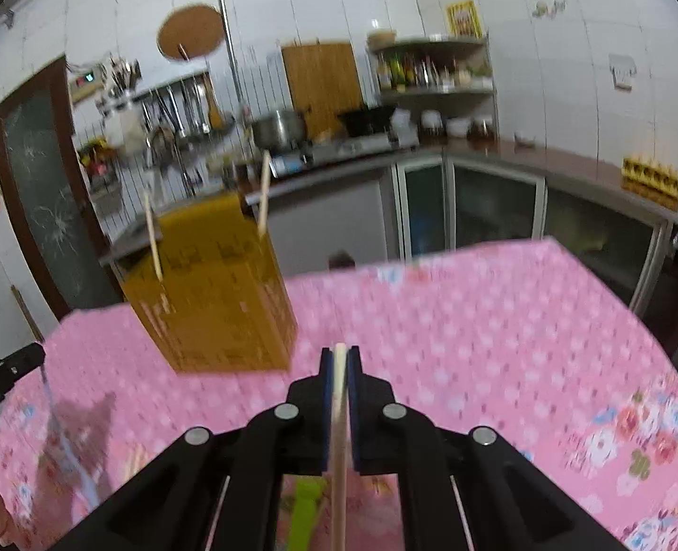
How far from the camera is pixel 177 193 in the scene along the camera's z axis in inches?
51.65

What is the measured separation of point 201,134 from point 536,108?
174.7 centimetres

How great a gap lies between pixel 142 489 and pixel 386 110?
1.456 meters

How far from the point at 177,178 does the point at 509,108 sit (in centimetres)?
187.7

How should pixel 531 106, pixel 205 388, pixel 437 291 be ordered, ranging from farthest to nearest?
pixel 531 106 > pixel 437 291 > pixel 205 388

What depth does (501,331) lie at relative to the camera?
0.268 meters

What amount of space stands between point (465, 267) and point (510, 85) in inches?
61.49

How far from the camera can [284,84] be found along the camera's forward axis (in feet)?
4.319

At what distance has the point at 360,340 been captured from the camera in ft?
0.990

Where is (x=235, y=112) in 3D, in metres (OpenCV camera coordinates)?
(-0.535, -0.845, 1.267)

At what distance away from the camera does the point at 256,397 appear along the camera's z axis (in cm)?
25.7

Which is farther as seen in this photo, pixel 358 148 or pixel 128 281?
pixel 358 148

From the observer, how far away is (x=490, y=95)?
132.2cm

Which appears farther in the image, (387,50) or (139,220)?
(387,50)

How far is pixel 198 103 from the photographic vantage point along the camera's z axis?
1128mm

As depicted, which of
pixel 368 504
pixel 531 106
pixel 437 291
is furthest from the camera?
pixel 531 106

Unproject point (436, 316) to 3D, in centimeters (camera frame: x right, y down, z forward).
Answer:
(10.8, 4.5, 31.0)

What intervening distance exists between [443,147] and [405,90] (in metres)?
0.522

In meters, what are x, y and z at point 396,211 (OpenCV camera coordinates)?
(0.256, -0.285, 1.271)

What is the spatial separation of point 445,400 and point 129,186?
1622 mm

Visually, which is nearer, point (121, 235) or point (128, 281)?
point (128, 281)

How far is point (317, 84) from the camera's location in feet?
4.485

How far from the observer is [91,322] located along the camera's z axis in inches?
17.05
